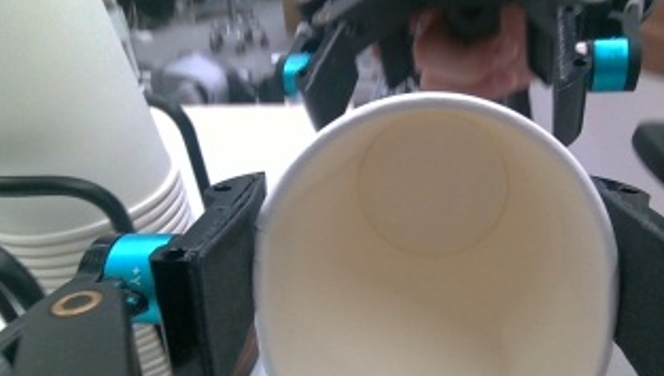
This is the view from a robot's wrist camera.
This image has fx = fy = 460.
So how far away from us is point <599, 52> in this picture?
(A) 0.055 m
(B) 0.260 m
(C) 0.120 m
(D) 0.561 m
(C) 0.120 m
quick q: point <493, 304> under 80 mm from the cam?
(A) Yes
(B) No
(B) No
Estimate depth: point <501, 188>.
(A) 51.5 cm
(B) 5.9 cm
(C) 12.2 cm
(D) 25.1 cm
(C) 12.2 cm
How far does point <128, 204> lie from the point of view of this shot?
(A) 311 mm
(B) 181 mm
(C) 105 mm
(B) 181 mm
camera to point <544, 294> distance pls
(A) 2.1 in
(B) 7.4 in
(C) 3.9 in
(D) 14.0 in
(C) 3.9 in
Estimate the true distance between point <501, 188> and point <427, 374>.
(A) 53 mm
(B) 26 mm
(A) 53 mm
